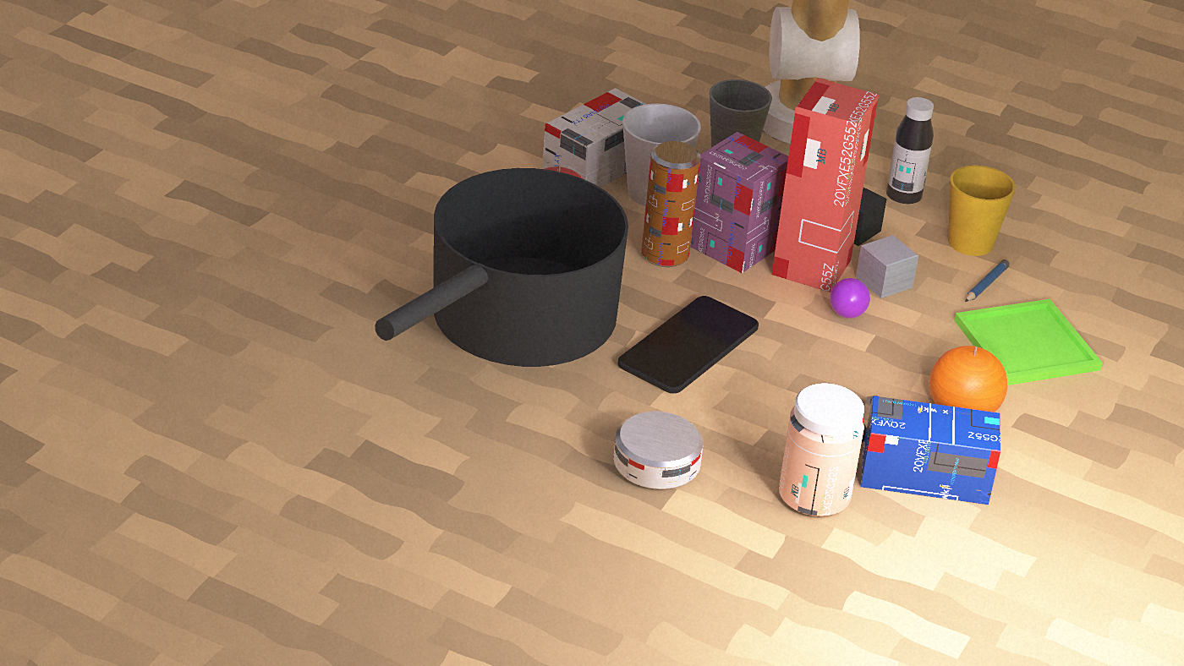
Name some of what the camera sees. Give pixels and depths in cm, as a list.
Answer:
- phone [687,344]: 237.7 cm
- bottle [911,153]: 259.9 cm

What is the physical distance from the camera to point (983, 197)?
8.456ft

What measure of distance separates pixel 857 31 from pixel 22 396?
1.05 metres

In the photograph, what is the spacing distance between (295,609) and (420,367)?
0.37 metres

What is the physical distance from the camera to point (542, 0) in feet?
9.75

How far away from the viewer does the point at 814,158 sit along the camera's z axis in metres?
2.40

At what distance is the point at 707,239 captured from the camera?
2.51 meters

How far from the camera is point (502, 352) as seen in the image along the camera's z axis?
2332mm

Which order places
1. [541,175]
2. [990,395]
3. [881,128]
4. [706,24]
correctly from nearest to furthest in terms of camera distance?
[990,395], [541,175], [881,128], [706,24]

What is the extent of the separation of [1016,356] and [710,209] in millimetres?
363

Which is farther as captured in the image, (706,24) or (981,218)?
(706,24)

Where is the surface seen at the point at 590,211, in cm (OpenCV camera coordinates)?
(-0.1, -12.9, 243.0)

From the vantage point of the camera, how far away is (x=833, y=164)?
239.6cm

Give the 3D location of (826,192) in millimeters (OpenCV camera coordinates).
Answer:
(248, -149, 2417)

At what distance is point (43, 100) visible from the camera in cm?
268.7

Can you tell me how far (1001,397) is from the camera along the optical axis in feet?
7.51

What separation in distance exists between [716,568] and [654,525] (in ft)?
0.26

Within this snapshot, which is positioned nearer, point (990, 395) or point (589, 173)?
point (990, 395)
